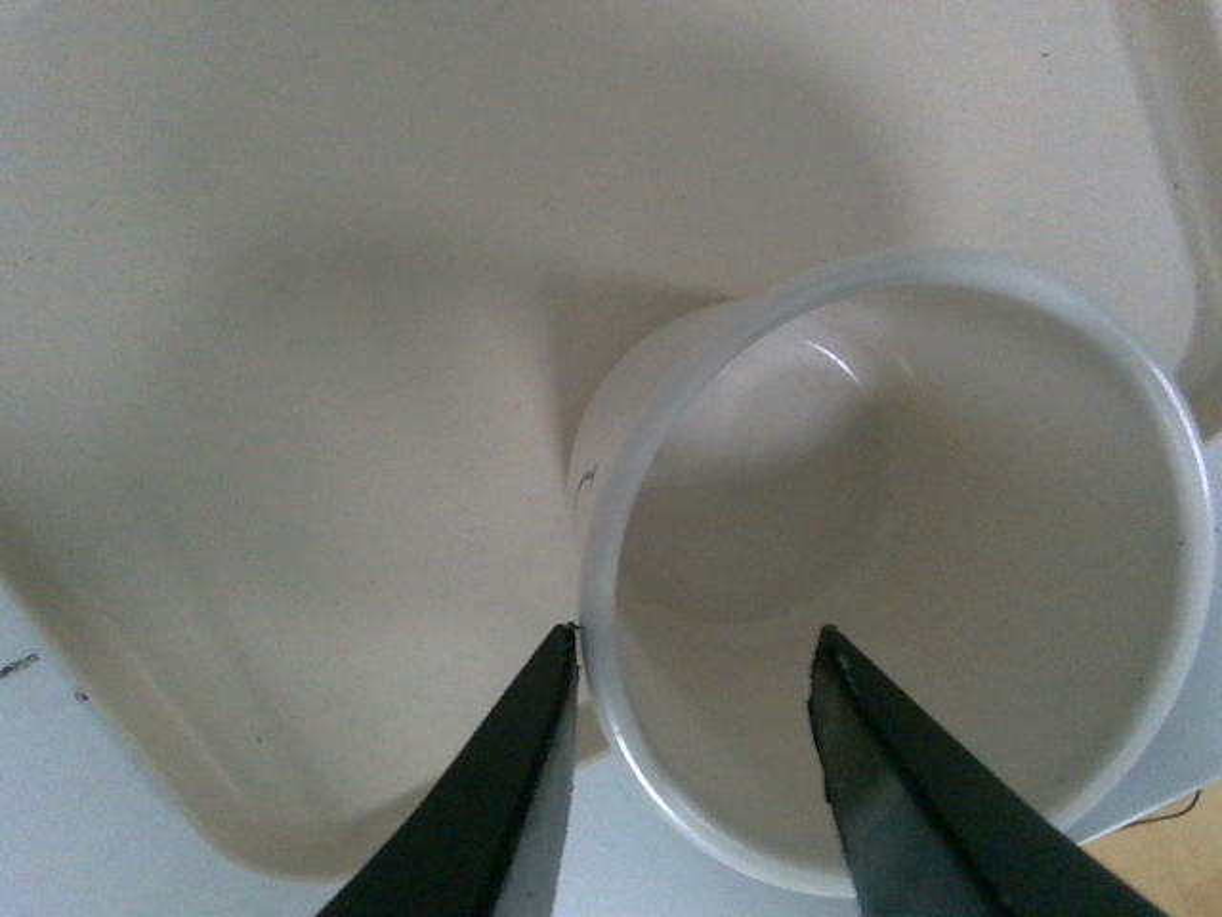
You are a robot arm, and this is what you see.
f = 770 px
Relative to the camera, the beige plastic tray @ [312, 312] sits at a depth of 16.9 centimeters.
